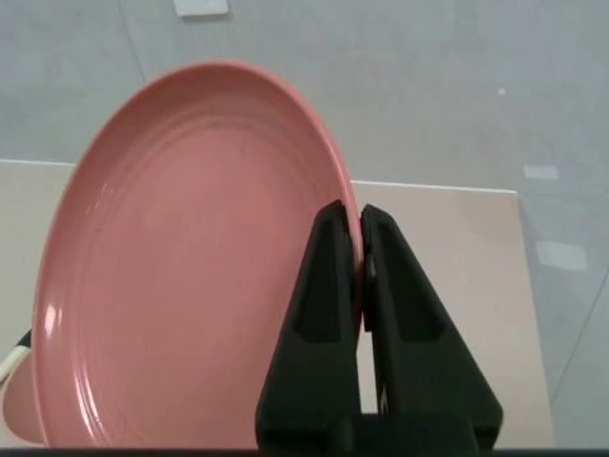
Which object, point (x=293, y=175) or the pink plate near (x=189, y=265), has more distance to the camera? pink plate near (x=189, y=265)
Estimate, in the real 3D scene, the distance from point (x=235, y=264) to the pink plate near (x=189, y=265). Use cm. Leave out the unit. 2.4
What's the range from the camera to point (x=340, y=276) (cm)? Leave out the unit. 9.1
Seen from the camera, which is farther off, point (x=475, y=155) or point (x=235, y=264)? point (x=475, y=155)
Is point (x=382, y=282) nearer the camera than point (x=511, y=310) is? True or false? true
